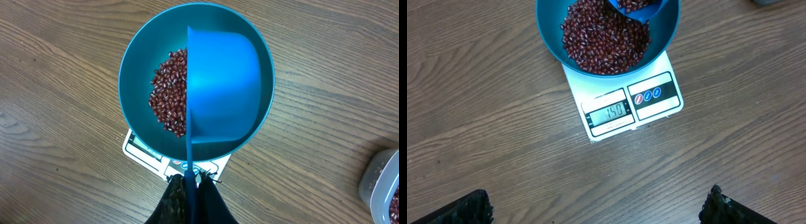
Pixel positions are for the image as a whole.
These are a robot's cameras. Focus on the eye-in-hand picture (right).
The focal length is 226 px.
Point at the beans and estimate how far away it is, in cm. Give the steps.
Pixel: (600, 40)
Edges: (565, 18), (640, 61)
Span in the image = sqrt((640 - 565)^2 + (61 - 18)^2) = 86 px
Actual span ≈ 12.0 cm
Distance = focal length * actual span / span in the image = 226 * 12.0 / 86 = 31.5 cm
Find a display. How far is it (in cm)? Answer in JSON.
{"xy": [609, 112], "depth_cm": 33.9}
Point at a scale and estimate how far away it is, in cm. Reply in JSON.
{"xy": [656, 91], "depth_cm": 33.7}
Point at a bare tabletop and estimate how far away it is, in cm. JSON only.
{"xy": [461, 102], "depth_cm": 36.2}
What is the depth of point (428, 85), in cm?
36.4
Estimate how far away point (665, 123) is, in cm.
35.4
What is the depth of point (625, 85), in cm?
33.6
